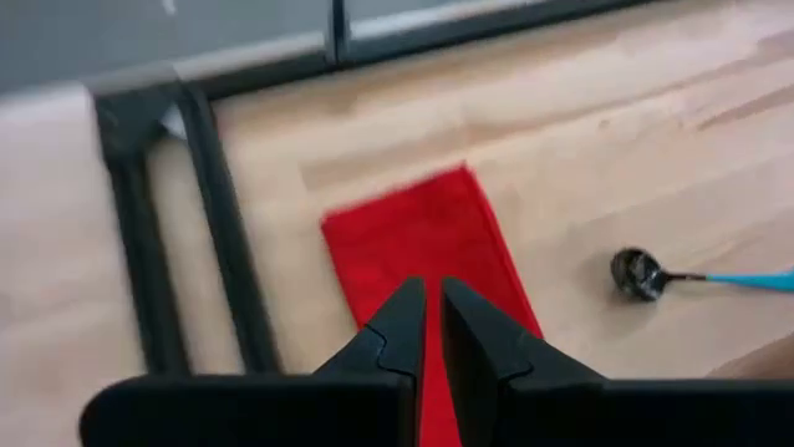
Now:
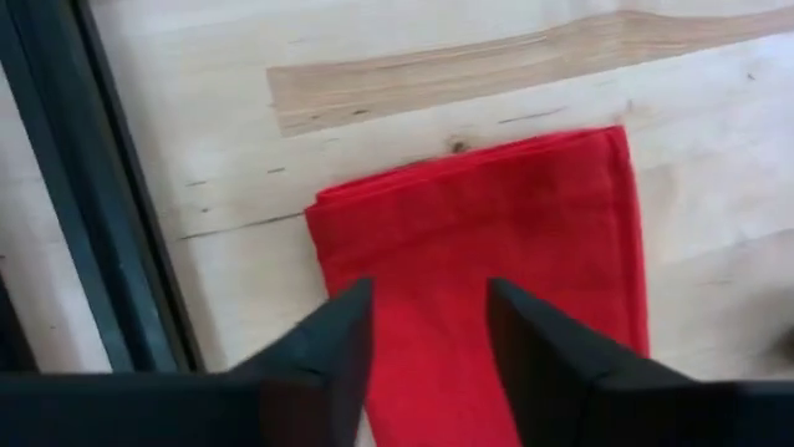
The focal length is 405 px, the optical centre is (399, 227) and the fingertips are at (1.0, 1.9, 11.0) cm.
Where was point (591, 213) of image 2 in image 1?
[466, 211]
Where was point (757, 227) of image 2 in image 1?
[578, 218]
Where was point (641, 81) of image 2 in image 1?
[485, 153]
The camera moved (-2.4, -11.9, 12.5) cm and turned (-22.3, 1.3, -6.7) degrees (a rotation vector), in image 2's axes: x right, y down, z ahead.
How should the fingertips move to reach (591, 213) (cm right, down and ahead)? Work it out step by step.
Match in image 1: (466, 211)
Lens distortion: small
With the camera's turn undone = (466, 211) rotated by (22.3, -1.3, 6.7) degrees = (474, 51)
Parallax in y = 51 − 213 = -162 px
Pixels from centre = 51 − 227 = -176 px
Depth = (focal length × move down − pixels from centre × move ahead) ÷ parallax = (405 × (-11.9) − (-176) × 12.5) ÷ (-162) = (-4819.5 − (-2200)) ÷ (-162) = -2619.5 ÷ (-162) = 16.2 cm
Right of the camera = (x − centre x) × depth ÷ focal length = (591 − 399) × 16.2 ÷ 405 = 7.7 cm
Down from the camera = (y − centre y) × depth ÷ focal length = (213 − 227) × 16.2 ÷ 405 = -0.6 cm
From the fingertips = (right, down, depth) − fingertips = (7.7, -0.6, 16.2) − (1.0, 1.9, 11.0) = (6.7, -2.5, 5.2) cm
Between the fingers? no
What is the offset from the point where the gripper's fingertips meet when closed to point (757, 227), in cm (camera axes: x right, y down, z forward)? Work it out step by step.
Match in image 1: (578, 218)
Lens distortion: small
With the camera's turn undone = (578, 218) rotated by (22.3, -1.3, 6.7) degrees = (590, 75)
Parallax in x = 590 − 757 = -167 px
Pixels from centre = 590 − 399 = 191 px
Depth = (focal length × move right − pixels from centre × move ahead) ÷ parallax = (405 × (-2.4) − 191 × 12.5) ÷ (-167) = (-972 − 2387.5) ÷ (-167) = -3359.5 ÷ (-167) = 20.1 cm
Right of the camera ≈ 18.0 cm
Down from the camera ≈ 0.0 cm
From the fingertips = (right, down, depth) − fingertips = (18.0, 0.0, 20.1) − (1.0, 1.9, 11.0) = (17.0, -1.9, 9.1) cm
Between the fingers? no
